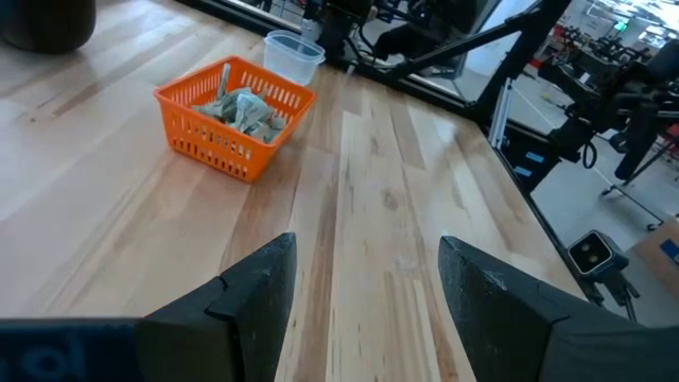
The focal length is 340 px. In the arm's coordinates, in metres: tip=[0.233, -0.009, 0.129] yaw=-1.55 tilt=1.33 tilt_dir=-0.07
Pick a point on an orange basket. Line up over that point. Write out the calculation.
Orange basket: pixel (202, 138)
Where the gripper would land: below the image
Gap right in the image ≈ -0.108 m
Gap up in the image ≈ 0.197 m
Image right, in the arm's axes = (cos(yaw), sin(yaw)) = (cos(-1.55), sin(-1.55)) = (0.021, -1.000)
Image up, in the arm's axes = (-sin(yaw), cos(yaw)) = (1.000, 0.021)
Move = gap right × image right + gap up × image up = -0.108 × (0.021, -1.000) + 0.197 × (1.000, 0.021) = (0.195, 0.112) m
New position = tip + move = (0.233, -0.009) + (0.195, 0.112) = (0.428, 0.103) m
Length of the move = √(0.195² + 0.112²) = 0.225 m
Lined up before the move (within 0.02 m)? 0.225 ≥ 0.02, so no
